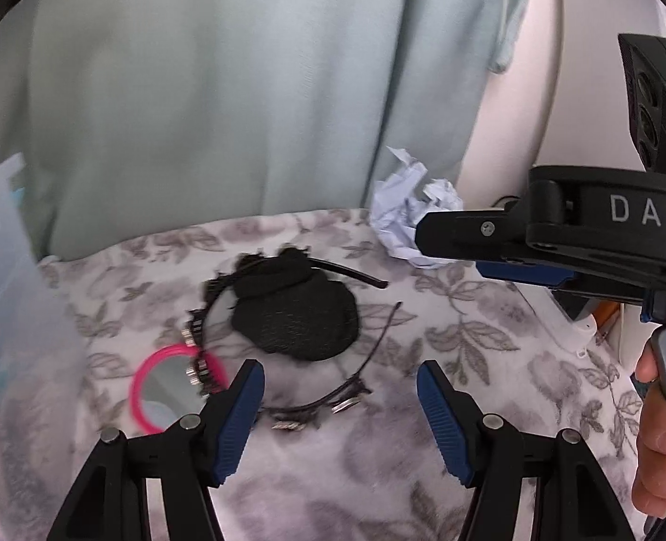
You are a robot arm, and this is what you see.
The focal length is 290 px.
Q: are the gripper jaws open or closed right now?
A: open
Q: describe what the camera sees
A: A black gripper with blue pads is over a floral cloth holding a dark embellished headband, a bunched black fabric item, a pink-rimmed round mirror-like object and crumpled white paper, with a pale blue-green curtain behind.
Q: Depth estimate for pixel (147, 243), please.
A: 0.294 metres.
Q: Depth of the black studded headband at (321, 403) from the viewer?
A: 0.169 metres.
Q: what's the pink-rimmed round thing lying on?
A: the floral cloth
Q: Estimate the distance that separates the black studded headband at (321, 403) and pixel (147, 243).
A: 0.275 metres.
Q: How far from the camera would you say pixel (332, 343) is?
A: 0.195 metres.
